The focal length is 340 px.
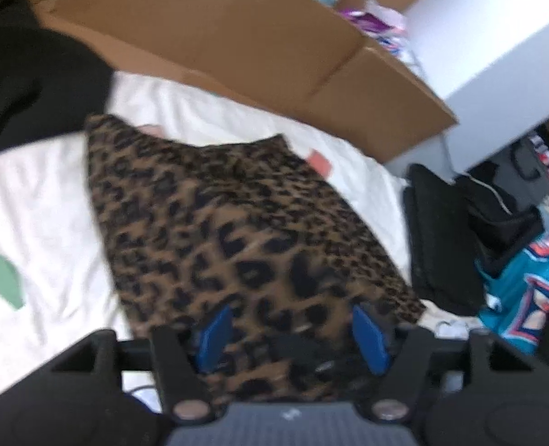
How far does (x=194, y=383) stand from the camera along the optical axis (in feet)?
0.218

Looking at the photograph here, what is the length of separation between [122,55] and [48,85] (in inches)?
6.52

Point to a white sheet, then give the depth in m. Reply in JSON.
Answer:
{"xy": [22, 192], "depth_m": 0.274}

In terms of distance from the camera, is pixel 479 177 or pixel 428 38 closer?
pixel 428 38

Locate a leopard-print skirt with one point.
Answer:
(222,229)

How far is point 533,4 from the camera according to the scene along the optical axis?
0.333 metres

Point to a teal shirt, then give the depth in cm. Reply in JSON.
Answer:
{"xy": [522, 283], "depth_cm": 53.4}

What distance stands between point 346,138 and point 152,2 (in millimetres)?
417

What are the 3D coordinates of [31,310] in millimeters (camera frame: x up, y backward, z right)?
(-80, -241, -226)

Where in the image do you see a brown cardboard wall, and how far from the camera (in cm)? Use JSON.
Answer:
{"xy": [213, 19], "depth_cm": 43.5}

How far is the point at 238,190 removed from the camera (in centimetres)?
39.2

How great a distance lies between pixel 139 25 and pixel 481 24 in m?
0.573

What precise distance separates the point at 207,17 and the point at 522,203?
0.934 metres

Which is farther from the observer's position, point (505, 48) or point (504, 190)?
point (504, 190)

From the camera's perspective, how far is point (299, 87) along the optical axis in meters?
0.531

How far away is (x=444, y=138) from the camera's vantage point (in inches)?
22.90

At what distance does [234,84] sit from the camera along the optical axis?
532 millimetres

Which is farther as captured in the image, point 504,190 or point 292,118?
point 504,190

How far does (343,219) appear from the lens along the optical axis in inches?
18.86

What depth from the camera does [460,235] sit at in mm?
628

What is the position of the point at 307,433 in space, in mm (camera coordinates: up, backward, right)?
(-38, -51, 5)
